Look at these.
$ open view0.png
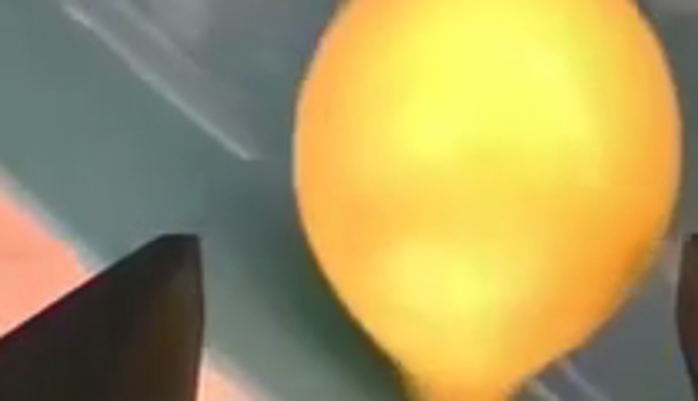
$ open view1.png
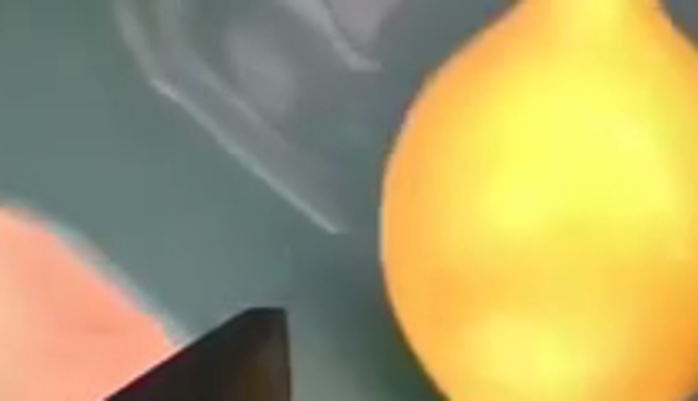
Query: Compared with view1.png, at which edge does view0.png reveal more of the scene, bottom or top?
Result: bottom
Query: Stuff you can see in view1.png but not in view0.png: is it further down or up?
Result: up
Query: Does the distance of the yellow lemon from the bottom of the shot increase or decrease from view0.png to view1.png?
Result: decrease
